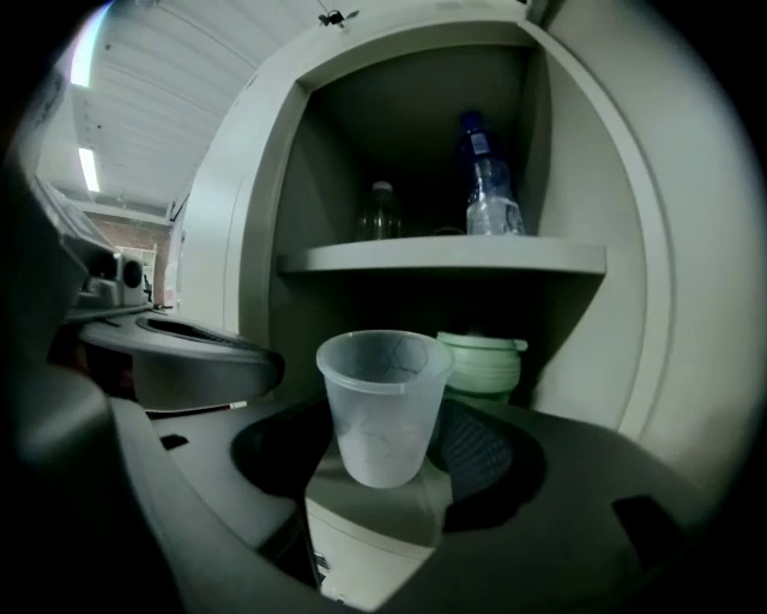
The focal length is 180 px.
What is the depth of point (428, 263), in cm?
12.1
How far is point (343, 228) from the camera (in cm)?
28.5
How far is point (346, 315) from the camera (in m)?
0.316
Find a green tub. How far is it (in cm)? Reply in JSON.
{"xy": [484, 365], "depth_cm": 12.5}
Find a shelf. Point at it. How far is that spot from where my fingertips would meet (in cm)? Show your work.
Where the fingertips would meet: at (372, 389), depth ≈ 10.7 cm
Shelf: at (444, 257), depth ≈ 11.7 cm
Ahead = object depth - fingertip depth = 11.7 - 10.7 = 1.0 cm
Right of the fingertips ≈ 4.8 cm
Down from the fingertips ≈ -8.5 cm
Total distance = √(ahead² + right² + down²) = √(1.0² + 4.8² + (-8.5)²) = 9.8 cm
